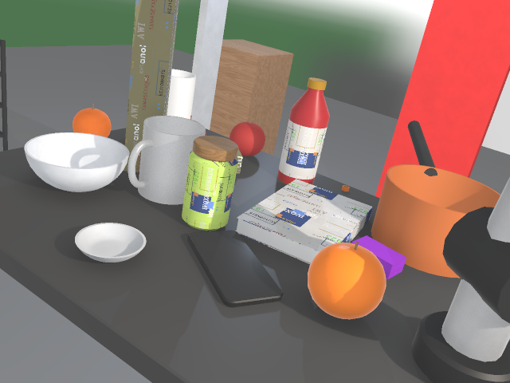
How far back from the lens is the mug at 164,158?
around 27 inches
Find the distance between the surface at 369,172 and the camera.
around 140 inches
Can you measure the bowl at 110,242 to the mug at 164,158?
around 6 inches
